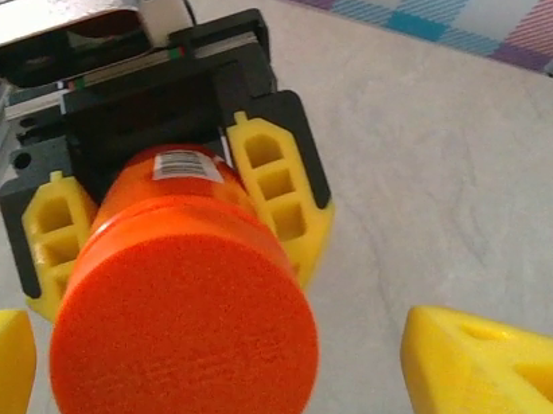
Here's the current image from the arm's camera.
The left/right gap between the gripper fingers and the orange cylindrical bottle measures 0.2 inches left.
